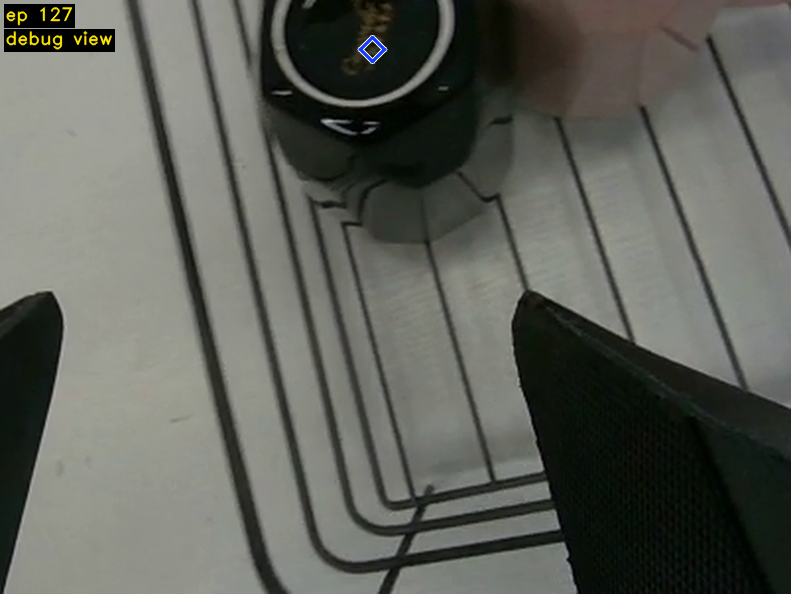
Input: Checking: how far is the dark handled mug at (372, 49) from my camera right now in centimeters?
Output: 19.8 cm
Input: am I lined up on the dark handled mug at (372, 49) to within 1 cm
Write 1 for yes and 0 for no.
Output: 0
